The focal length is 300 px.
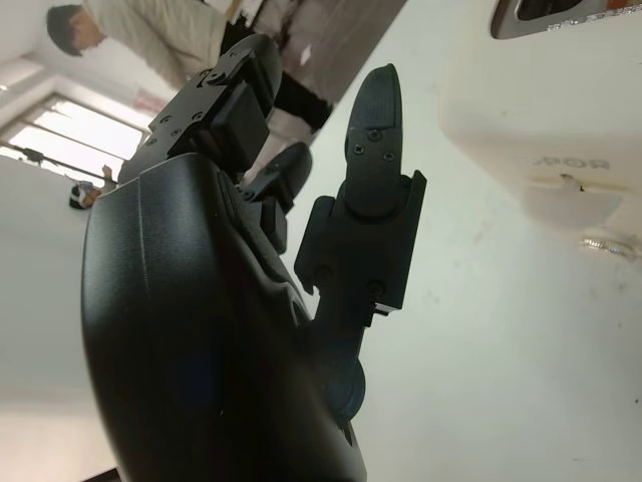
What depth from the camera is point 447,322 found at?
0.25 m

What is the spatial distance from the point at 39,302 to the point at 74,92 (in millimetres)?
2438

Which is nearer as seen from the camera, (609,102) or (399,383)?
(609,102)

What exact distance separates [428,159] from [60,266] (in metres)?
2.85

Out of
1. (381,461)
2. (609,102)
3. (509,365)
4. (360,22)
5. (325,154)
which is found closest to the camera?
(609,102)

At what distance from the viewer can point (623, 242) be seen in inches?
5.93

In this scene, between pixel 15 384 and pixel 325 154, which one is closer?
pixel 325 154

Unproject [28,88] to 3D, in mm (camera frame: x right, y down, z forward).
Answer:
(-2768, -1403, 2814)

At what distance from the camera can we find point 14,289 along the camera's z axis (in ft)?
6.65

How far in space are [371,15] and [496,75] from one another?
188.5 cm

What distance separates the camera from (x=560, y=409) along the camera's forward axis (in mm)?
182

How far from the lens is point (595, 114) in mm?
94

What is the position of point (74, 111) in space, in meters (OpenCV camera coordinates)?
(-2.625, -1.333, 3.241)

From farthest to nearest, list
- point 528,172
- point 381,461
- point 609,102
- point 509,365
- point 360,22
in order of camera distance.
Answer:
point 360,22 → point 381,461 → point 509,365 → point 528,172 → point 609,102

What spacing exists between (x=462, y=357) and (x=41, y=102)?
4407 mm

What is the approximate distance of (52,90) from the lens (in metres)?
3.19

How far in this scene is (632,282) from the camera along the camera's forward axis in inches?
6.82

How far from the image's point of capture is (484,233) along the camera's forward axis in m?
0.25

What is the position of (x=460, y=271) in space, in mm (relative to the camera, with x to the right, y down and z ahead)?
(126, 33, 254)

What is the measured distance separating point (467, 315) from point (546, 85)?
0.606 feet

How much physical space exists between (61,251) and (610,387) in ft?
9.96

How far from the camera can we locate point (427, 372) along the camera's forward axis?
253 millimetres

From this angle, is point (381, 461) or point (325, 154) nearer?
point (381, 461)
